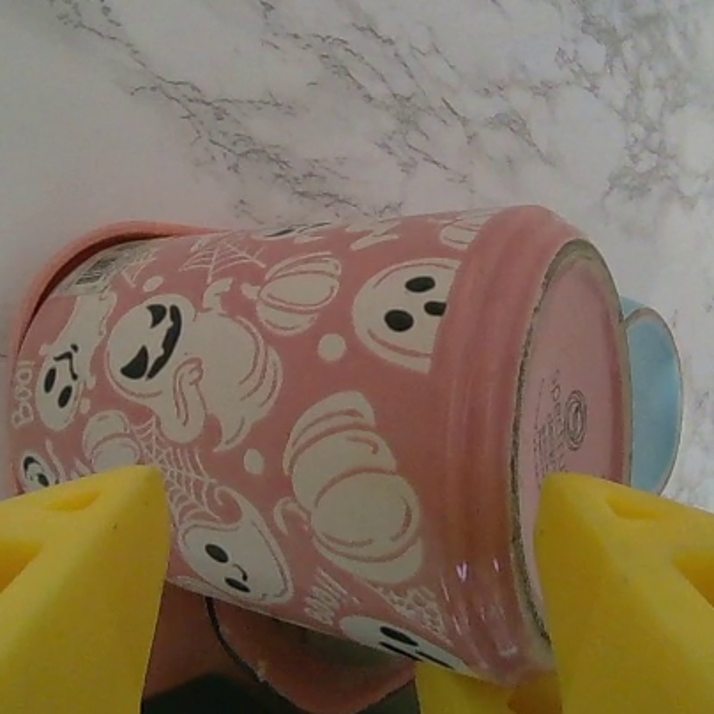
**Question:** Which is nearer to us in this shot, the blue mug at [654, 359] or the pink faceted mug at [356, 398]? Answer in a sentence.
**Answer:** The pink faceted mug is nearer.

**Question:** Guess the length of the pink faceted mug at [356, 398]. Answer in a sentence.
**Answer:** I'd guess 143 mm.

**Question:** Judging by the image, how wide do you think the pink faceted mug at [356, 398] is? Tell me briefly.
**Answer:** Probably around 77 mm.

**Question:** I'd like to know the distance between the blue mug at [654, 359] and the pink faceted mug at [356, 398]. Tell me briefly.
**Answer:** Around 122 mm, point to point.

